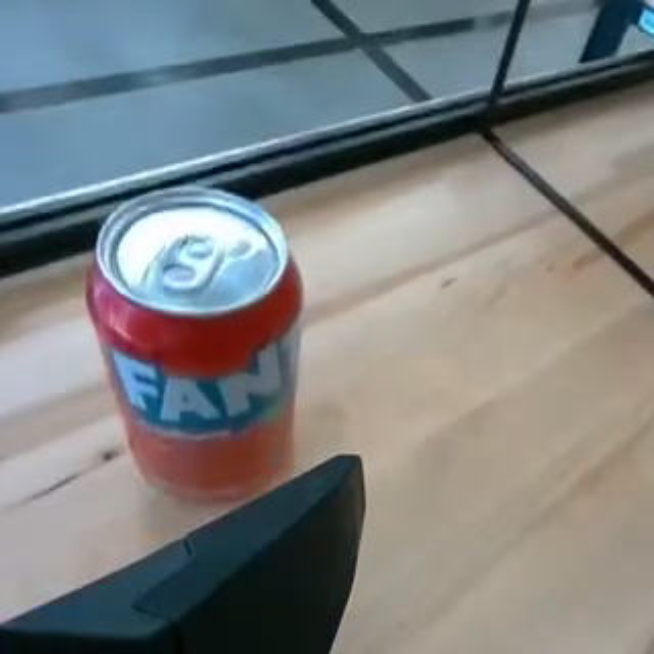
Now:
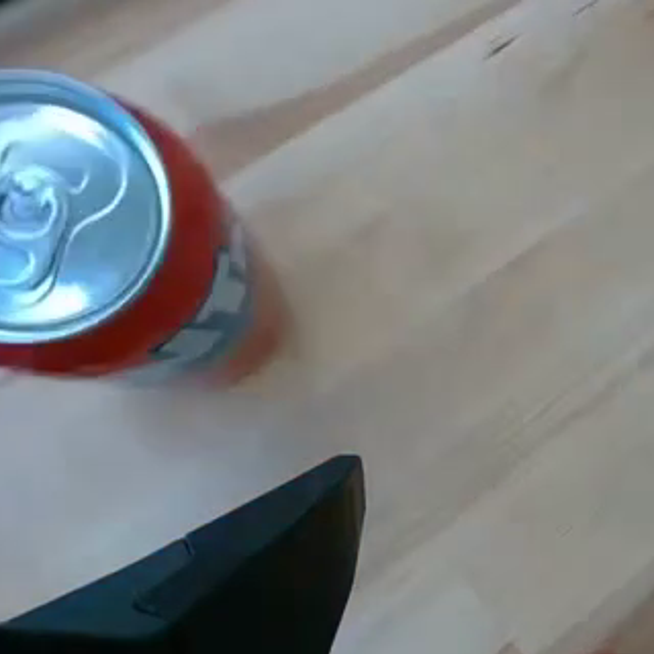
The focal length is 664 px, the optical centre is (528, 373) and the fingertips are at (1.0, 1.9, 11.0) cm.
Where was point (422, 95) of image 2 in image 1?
[394, 308]
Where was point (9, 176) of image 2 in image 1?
[194, 235]
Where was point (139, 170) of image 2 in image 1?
[269, 243]
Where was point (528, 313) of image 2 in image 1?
[484, 451]
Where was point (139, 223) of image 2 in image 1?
[265, 266]
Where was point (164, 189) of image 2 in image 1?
[282, 254]
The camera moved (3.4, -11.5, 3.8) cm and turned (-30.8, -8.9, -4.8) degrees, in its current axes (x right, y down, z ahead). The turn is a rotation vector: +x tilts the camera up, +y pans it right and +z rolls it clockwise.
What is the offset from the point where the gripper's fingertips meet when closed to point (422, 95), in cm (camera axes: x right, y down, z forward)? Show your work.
Match in image 1: (394, 308)
Lens distortion: small
Without the rotation = (394, 308) rotated by (30.8, 8.9, 4.8) degrees = (507, -120)
Disparity in y = -120 - 95 = -215 px
Pixels from centre = -120 - 373 = -493 px
Depth = (focal length · move down - pixels from centre · move ahead) / disparity = (664 · (-11.5) - (-493) · 3.8) / (-215) = (-7636 - (-1873.4)) / (-215) = -5762.6 / (-215) = 26.8 cm
Right of the camera = (x - centre x) · depth / focal length = (422 - 528) · 26.8 / 664 = -4.3 cm
Down from the camera = (y - centre y) · depth / focal length = (95 - 373) · 26.8 / 664 = -11.2 cm
From the fingertips = (right, down, depth) - fingertips = (-4.3, -11.2, 26.8) - (1.0, 1.9, 11.0) = (-5.3, -13.1, 15.8) cm
Between the fingers? no
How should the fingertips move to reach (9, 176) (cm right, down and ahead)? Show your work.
Match in image 1: (194, 235)
Lens distortion: small
Without the rotation = (194, 235) rotated by (30.8, 8.9, 4.8) degrees = (265, -240)
Disparity in y = -240 - 176 = -416 px
Pixels from centre = -240 - 373 = -613 px
Depth = (focal length · move down - pixels from centre · move ahead) / disparity = (664 · (-11.5) - (-613) · 3.8) / (-416) = (-7636 - (-2329.4)) / (-416) = -5306.6 / (-416) = 12.8 cm
Right of the camera ≈ -10.2 cm
Down from the camera ≈ -3.8 cm
From the fingertips = (right, down, depth) - fingertips = (-10.2, -3.8, 12.8) - (1.0, 1.9, 11.0) = (-11.2, -5.7, 1.8) cm
Between the fingers? no
